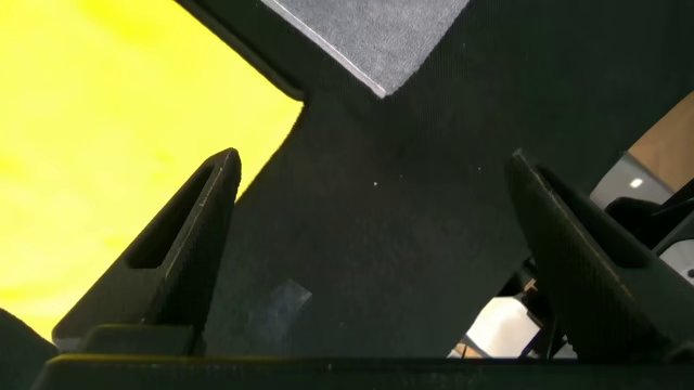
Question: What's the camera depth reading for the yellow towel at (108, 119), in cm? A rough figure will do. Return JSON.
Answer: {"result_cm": 26}

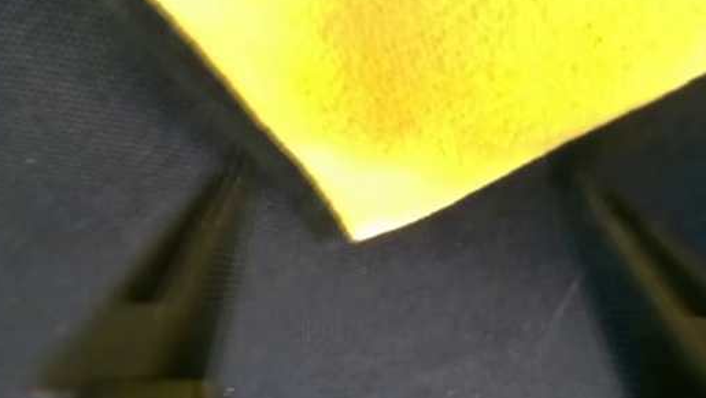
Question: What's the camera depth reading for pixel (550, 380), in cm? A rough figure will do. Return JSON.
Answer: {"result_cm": 17}

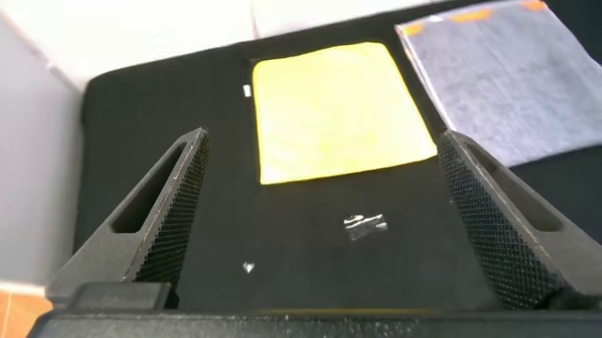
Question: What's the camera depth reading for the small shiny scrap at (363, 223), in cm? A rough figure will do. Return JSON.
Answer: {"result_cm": 45}

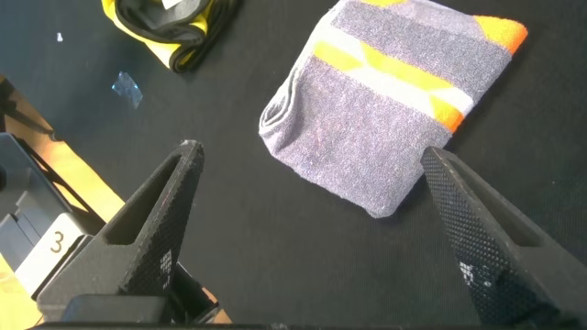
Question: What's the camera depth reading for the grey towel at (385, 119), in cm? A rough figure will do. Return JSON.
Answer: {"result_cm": 27}

